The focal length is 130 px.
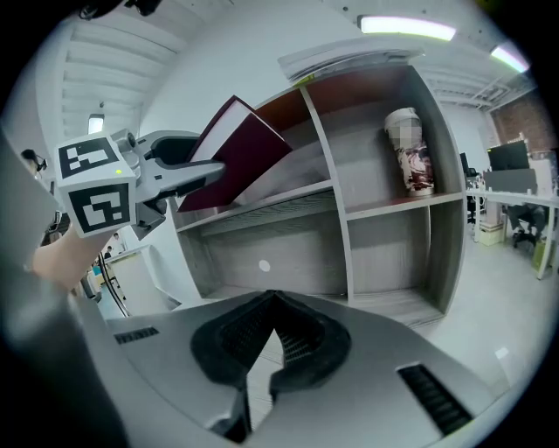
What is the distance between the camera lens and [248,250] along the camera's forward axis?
1.651 feet

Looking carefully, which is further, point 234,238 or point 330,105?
point 234,238

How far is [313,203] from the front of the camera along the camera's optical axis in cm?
34.7

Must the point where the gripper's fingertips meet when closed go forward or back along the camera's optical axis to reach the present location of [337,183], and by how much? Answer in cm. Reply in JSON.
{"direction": "forward", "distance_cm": 10.1}

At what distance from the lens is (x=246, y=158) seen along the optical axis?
18.9 cm

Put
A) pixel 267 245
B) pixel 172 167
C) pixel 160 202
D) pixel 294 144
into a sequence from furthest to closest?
pixel 267 245, pixel 294 144, pixel 160 202, pixel 172 167

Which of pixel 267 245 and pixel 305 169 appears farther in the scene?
pixel 267 245

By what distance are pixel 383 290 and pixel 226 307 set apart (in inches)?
17.96

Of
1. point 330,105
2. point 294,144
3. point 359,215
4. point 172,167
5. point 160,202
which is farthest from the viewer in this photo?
point 294,144

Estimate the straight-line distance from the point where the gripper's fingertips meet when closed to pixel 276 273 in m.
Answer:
0.390

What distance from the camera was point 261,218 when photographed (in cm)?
42.9

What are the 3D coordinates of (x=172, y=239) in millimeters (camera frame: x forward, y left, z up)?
(783, 758, -111)

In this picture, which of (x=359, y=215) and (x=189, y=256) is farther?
(x=189, y=256)

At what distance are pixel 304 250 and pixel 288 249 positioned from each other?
0.176 ft

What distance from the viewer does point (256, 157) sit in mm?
198

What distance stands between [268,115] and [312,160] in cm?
16.3

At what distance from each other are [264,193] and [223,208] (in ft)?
0.455

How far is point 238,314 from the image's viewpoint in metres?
0.065

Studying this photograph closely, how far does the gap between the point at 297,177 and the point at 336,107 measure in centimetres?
22.2

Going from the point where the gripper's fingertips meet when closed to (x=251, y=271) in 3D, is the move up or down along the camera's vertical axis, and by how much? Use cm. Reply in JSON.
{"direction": "down", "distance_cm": 14.6}

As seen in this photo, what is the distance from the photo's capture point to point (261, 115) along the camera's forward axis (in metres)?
0.261

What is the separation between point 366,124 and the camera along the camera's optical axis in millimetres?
258

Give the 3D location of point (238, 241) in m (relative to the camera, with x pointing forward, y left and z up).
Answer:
(0.516, 0.167, -0.074)

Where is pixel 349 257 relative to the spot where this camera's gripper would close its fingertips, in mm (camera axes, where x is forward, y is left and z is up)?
(117, -138, -10)

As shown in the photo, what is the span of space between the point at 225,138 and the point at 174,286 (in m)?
1.504

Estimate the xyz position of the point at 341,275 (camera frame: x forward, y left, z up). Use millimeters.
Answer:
(369, -190, -159)

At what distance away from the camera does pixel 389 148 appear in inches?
9.74
